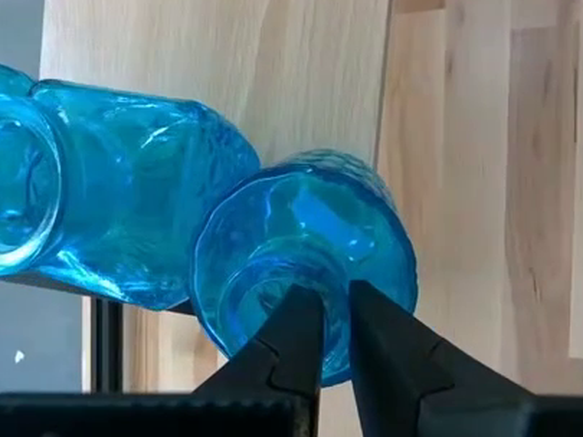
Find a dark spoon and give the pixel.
not in frame
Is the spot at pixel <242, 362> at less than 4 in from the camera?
yes
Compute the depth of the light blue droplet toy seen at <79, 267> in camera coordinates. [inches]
light blue droplet toy not visible
